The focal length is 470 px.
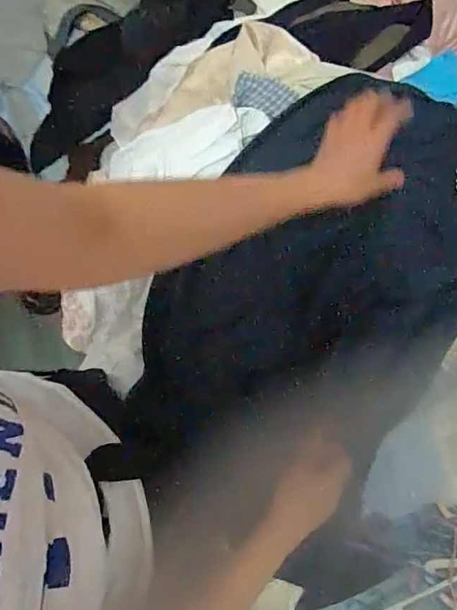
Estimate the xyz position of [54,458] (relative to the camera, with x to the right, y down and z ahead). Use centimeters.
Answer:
(-11.1, 10.5, 35.1)

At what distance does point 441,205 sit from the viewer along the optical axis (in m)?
0.62

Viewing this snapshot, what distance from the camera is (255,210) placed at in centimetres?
45.1

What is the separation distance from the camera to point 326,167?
0.48 meters

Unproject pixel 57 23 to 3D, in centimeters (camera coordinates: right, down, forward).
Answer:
(-32.6, -58.2, 104.2)

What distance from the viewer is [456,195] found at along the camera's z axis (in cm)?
63.6

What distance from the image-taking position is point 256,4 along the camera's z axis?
2.900 ft

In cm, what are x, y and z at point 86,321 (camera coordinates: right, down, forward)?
(-22.8, 2.8, 88.0)

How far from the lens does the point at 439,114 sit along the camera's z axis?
1.984 feet

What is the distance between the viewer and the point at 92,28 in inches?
40.06

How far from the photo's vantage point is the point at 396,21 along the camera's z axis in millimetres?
697

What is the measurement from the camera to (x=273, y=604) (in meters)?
0.70
